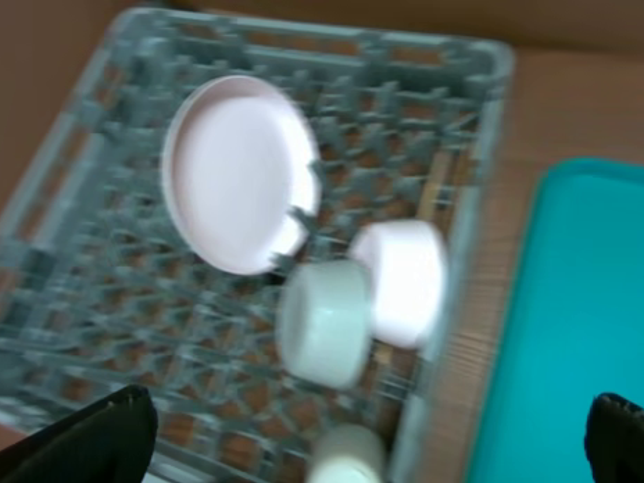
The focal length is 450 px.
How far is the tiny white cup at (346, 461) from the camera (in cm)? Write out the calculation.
Physical span ~ 5.8 cm
Edges: (311, 461), (385, 461)
Apparent span = 385 - 311 = 74 px
Depth = focal length * physical span / apparent span = 450 * 5.8 / 74 = 35.3 cm
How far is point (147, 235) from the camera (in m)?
0.539
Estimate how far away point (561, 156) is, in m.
0.509
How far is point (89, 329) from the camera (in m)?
0.503
